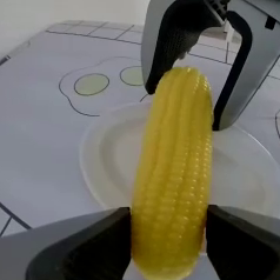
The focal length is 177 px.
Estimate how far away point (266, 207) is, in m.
0.119
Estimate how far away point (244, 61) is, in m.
0.115
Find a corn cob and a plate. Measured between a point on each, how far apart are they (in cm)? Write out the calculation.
Corn cob: at (177, 160), depth ≈ 10.1 cm
Plate: at (252, 178), depth ≈ 14.2 cm
Offset across the image ≈ 7.4 cm
Depth offset = 14.2 - 10.1 = 4.1 cm
Total distance = √(offset across the image² + depth offset²) = √(7.4² + 4.1²) = 8.5 cm
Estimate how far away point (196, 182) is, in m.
0.097
